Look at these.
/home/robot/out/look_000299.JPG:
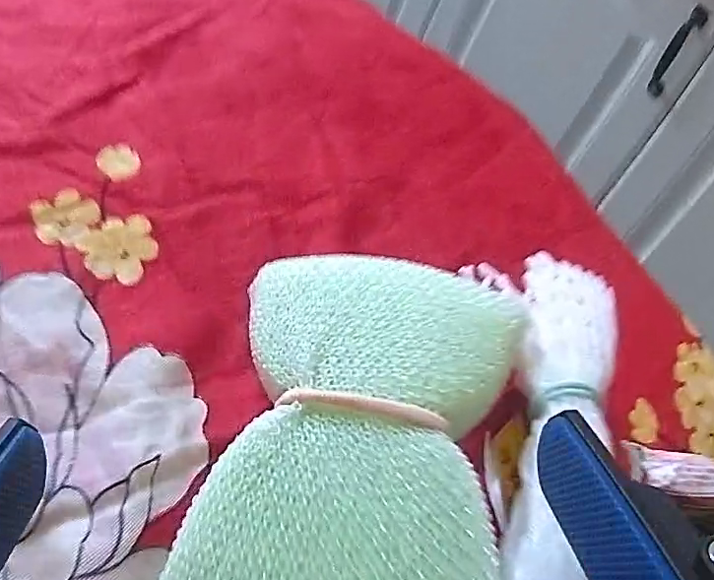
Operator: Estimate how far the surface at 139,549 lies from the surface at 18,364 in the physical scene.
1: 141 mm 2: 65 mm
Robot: 2
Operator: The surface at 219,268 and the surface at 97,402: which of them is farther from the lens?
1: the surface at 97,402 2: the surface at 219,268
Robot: 2
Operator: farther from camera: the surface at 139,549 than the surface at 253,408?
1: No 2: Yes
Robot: 1
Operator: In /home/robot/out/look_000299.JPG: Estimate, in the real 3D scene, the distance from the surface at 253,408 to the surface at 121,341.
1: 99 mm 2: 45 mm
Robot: 2
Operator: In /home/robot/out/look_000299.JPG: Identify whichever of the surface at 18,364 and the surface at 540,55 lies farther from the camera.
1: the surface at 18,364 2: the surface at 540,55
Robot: 2
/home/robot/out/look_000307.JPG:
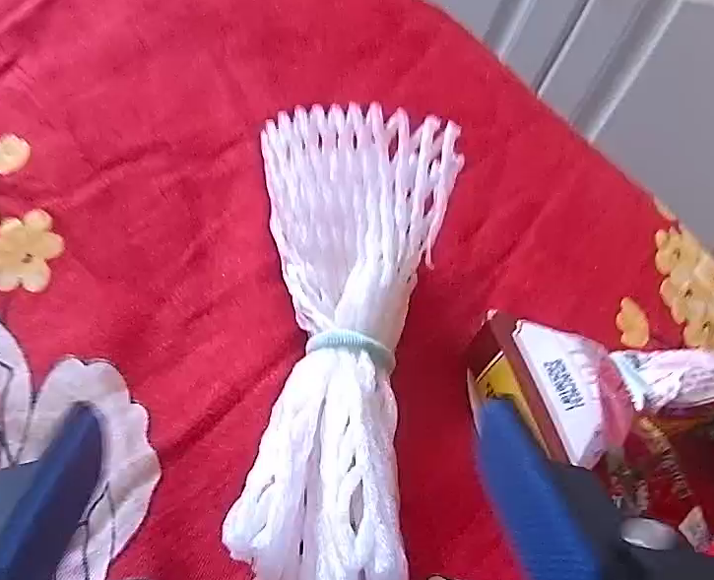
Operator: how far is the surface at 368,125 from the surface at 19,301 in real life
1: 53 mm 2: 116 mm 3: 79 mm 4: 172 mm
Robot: 2
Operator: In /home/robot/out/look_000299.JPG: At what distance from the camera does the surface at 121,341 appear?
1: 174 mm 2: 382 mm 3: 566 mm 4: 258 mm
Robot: 1
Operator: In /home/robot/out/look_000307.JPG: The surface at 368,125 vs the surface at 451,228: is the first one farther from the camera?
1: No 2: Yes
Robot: 1
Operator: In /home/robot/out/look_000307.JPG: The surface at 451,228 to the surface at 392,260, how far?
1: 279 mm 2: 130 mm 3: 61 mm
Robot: 3
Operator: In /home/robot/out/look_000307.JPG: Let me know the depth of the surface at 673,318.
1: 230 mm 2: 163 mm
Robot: 1
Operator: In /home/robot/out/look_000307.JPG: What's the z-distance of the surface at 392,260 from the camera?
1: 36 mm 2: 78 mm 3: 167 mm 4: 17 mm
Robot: 3
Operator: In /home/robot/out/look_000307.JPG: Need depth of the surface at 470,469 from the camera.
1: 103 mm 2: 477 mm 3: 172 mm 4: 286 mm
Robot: 3
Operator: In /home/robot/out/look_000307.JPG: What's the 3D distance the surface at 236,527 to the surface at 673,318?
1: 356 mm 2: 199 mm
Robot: 2
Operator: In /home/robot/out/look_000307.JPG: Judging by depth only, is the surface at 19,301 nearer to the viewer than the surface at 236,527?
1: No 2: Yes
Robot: 1
